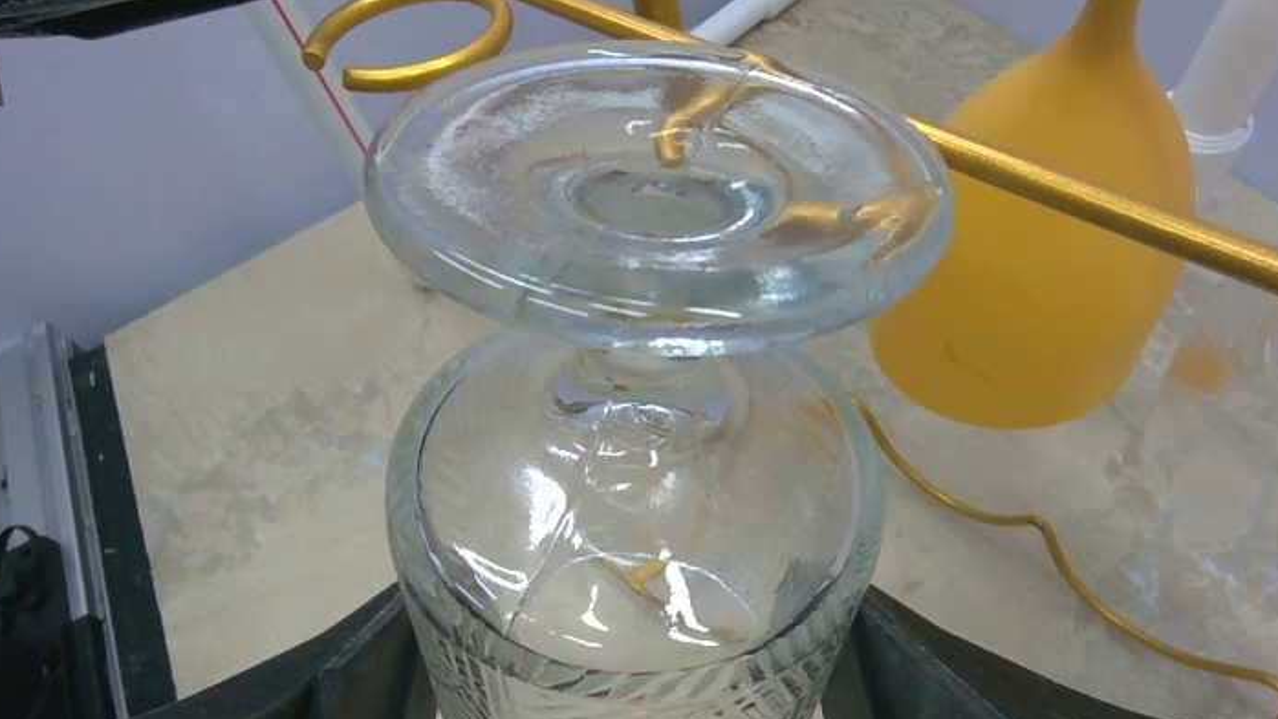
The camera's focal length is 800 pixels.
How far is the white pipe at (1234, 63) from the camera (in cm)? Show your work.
Actual size ≈ 2.5 cm
Edges: (1199, 44), (1269, 83)
Size in the image = √((1269 − 1199)² + (83 − 44)²) = 80 px
Depth = focal length × actual size / size in the image = 800 × 2.5 / 80 = 25.0 cm
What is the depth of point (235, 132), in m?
0.565
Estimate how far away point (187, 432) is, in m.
0.533
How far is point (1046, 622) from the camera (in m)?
0.379
